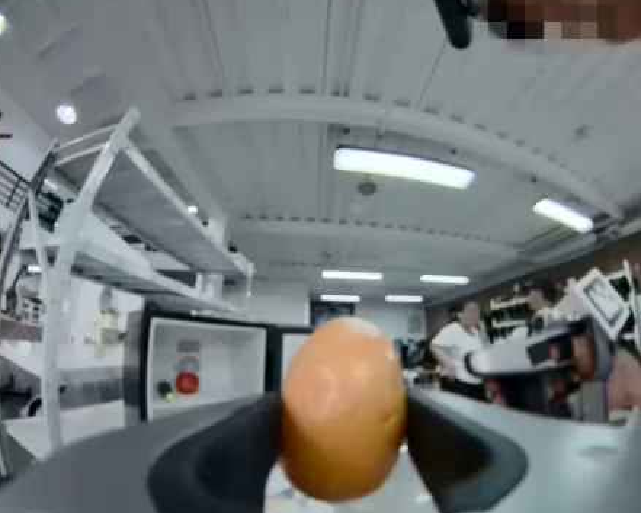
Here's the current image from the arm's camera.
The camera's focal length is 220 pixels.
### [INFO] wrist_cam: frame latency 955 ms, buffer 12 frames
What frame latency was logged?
955 ms

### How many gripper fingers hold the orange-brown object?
Two gripper fingers hold it.

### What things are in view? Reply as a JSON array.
["orange-brown egg-like object", "gripper fingers", "metal shelving rack", "ceiling lights", "open bin", "red round object", "people"]

### The spot near (342,410) or the surface at (413,316): which one is farther away from the camera? Tell me briefly.
The surface at (413,316), I'd say.

### Please give distance of the surface at (435,252) from the spot near (342,410). A rough figure will do. Tell me briefly.
approx 4.4 meters

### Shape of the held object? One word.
Oval

